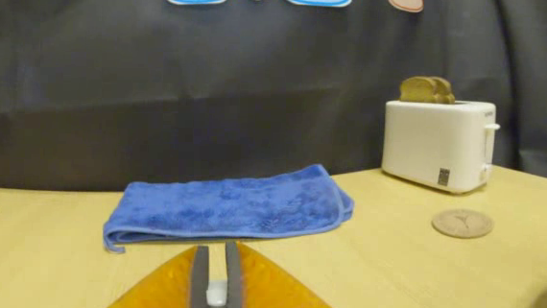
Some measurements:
Q1. What's the 3D distance pixel (333, 107) to pixel (448, 240)?
A1. 376 mm

Q2. Could you tell me how far apart pixel (275, 2) and pixel (317, 120) really are?
A2. 277 mm

Q3. Order pixel (317, 120) and pixel (65, 243) by distance to the camera: which is closest?
A3. pixel (65, 243)

